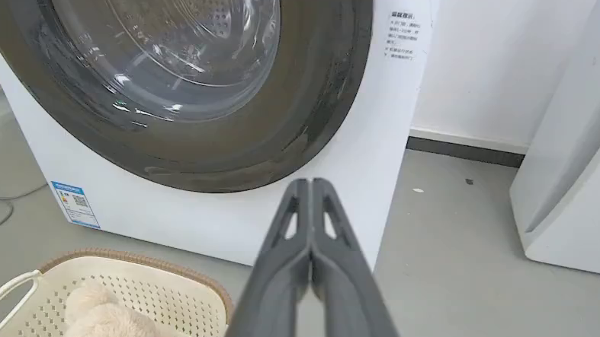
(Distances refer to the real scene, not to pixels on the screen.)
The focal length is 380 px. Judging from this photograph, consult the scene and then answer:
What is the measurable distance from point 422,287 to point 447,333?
0.308ft

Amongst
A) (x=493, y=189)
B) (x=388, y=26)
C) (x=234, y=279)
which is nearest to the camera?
(x=388, y=26)

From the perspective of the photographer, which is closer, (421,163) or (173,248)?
(173,248)

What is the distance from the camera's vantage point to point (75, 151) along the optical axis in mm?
613

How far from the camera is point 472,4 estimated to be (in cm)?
78.2

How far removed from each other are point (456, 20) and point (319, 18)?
582 mm

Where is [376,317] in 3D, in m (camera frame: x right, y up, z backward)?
(0.014, -0.027, -0.067)

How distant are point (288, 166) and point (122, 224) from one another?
0.42 meters

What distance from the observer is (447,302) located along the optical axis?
676mm

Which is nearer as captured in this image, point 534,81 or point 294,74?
point 294,74

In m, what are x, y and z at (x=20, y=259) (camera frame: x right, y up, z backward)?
(-0.551, -0.178, -0.728)

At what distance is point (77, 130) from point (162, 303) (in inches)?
11.22

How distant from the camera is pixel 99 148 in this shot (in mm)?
549

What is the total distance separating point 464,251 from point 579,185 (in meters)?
0.25

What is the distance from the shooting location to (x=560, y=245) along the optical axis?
2.270ft

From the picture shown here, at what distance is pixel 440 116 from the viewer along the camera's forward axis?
3.127 ft

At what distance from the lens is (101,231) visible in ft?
2.58

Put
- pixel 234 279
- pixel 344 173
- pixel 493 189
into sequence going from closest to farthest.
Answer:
1. pixel 344 173
2. pixel 234 279
3. pixel 493 189

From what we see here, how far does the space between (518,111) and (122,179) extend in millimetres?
878

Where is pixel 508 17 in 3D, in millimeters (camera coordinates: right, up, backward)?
(439, 319, -777)

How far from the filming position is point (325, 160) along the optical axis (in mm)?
494

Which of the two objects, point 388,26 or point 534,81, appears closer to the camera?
point 388,26

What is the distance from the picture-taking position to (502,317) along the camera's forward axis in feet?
2.14
